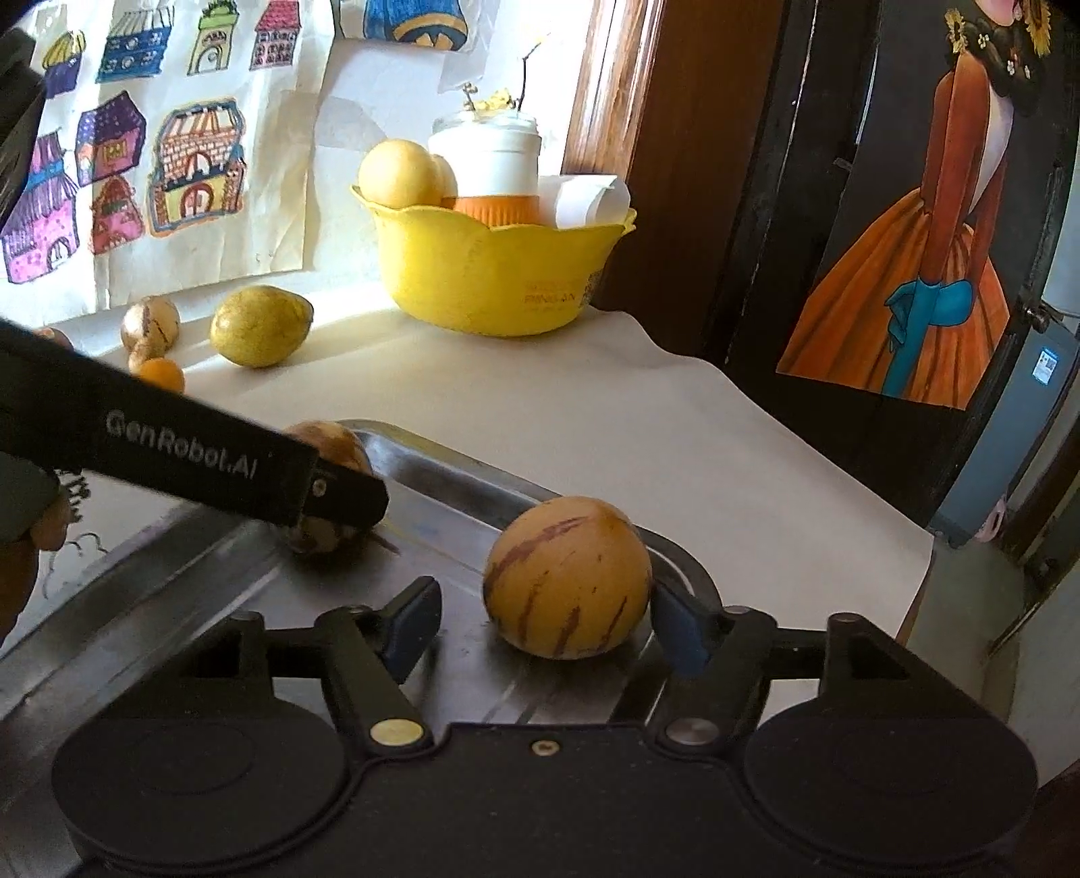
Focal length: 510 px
Question: In the frame, is the small orange near (167, 370) to the right or to the left of the striped fruit near (568, 577)?
1: left
2: right
Answer: 1

Question: Pick the yellow bowl near (455, 272) as your reference: is the metal tray near (204, 565) to the left or to the right in the frame?
1: right
2: left
Answer: 2

Question: To reach the pale round fruit near (399, 175), which way would the small orange near (167, 370) need to slide across the image, right or left?
1: right
2: left
Answer: 1

Question: Say whether the small orange near (167, 370) appears up or down from the metal tray near (204, 565) in the image.
1: down
2: up
Answer: 2

Question: i need to know: does the pale round fruit near (399, 175) go farther from the camera or closer to the camera when it's moved to the metal tray near (204, 565)?
1: farther
2: closer
Answer: 2

Question: As seen in the frame, should the yellow bowl near (455, 272) be carried up or down to reach the striped fruit near (568, 577)?
1: up
2: down
Answer: 2

Question: Select farther or closer: relative to the camera, which way must the small orange near (167, 370) move to reach the striped fruit near (568, 577)?
1: closer
2: farther
Answer: 1

Question: Look at the yellow bowl near (455, 272). Is the metal tray near (204, 565) closer to the camera than that, or farther?
1: closer
2: farther
Answer: 1

